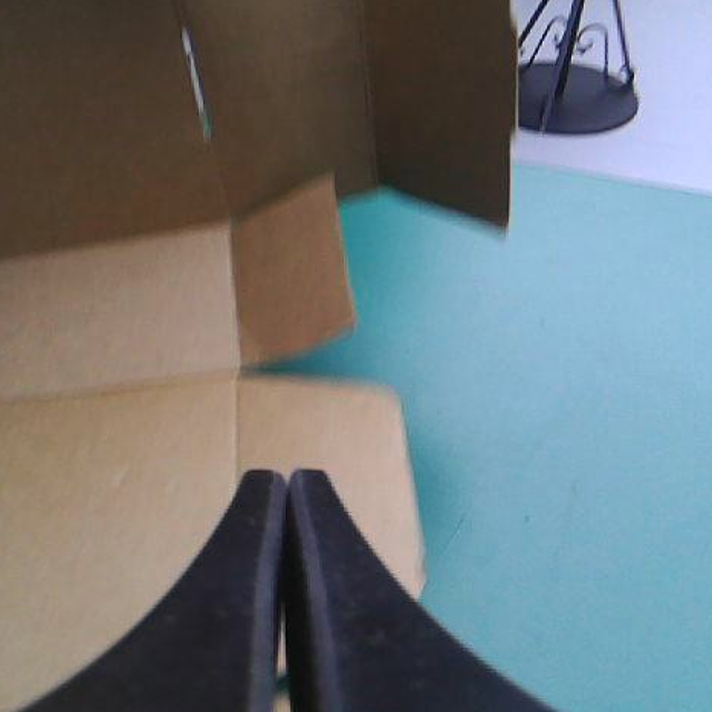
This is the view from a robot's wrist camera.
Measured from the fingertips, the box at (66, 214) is 34 centimeters away.
